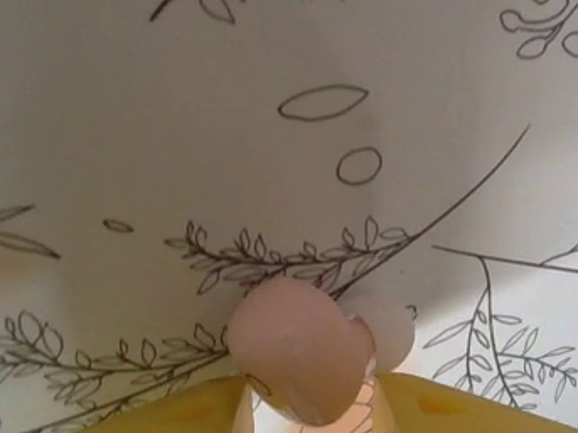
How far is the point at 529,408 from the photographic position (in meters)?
0.134

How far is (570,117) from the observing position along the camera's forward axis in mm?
94

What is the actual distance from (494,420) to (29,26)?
6.5 centimetres

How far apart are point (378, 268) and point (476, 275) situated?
0.76 inches

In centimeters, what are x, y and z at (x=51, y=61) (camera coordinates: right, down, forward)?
(-2.3, -1.5, 6.4)

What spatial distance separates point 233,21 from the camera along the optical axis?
68mm

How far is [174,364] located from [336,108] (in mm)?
41

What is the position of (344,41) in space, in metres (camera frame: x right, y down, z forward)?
(0.006, -0.020, 0.074)

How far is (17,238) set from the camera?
0.239 feet

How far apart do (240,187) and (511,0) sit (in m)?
0.041

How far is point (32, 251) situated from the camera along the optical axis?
0.074m

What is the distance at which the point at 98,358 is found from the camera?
8.6cm

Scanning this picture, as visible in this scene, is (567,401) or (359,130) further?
(567,401)

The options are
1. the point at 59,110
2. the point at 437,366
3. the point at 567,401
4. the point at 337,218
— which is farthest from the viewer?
the point at 567,401

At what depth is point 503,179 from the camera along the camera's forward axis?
0.096 m

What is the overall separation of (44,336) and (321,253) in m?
0.036

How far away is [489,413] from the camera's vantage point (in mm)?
78

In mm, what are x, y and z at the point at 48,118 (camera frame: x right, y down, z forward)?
(-24, -10, 67)

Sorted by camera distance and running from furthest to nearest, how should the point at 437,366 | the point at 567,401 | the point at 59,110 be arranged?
the point at 567,401 → the point at 437,366 → the point at 59,110

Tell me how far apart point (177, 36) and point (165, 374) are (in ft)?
0.156

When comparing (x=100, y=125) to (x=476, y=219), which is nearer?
(x=100, y=125)

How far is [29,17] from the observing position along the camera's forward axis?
0.061 metres
